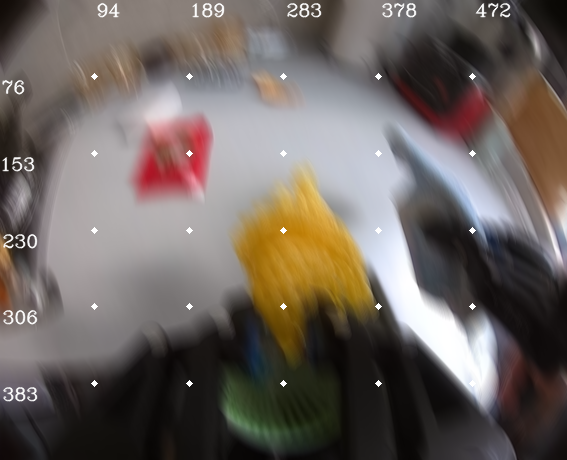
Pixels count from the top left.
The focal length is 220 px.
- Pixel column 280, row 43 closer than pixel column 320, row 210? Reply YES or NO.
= NO
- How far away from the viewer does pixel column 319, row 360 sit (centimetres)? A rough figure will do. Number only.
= 6
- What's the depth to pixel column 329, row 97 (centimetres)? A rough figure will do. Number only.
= 35
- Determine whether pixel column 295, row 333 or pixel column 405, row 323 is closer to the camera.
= pixel column 295, row 333
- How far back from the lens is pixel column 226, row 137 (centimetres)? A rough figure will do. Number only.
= 28
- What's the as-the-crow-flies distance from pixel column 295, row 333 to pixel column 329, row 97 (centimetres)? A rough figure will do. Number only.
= 41
